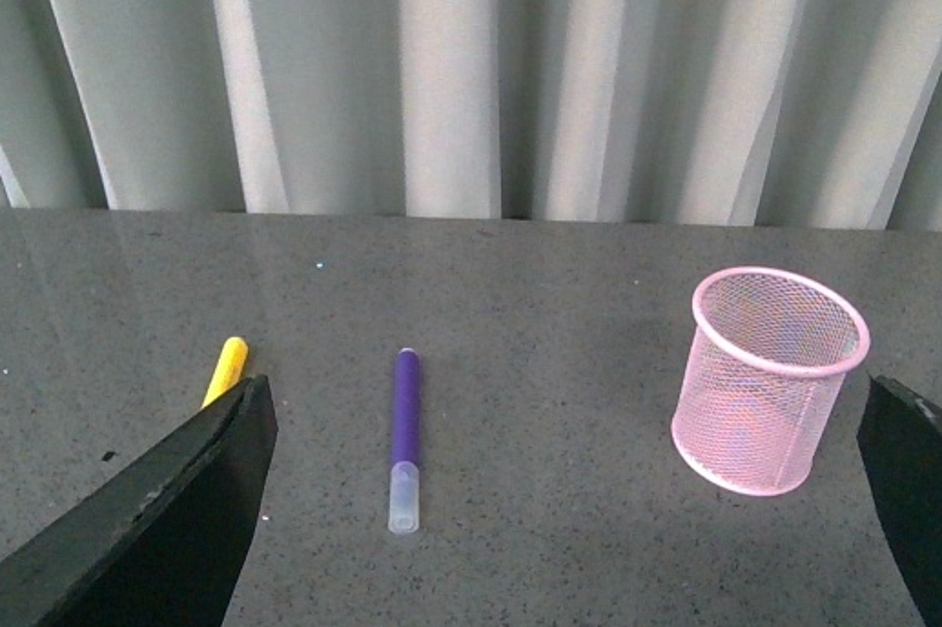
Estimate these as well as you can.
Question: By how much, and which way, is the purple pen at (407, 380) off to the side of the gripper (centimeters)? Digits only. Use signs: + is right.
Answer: -6.3

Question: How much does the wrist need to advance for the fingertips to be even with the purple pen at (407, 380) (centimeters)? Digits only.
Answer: 28.3

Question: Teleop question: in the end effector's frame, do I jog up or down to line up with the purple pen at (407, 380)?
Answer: down

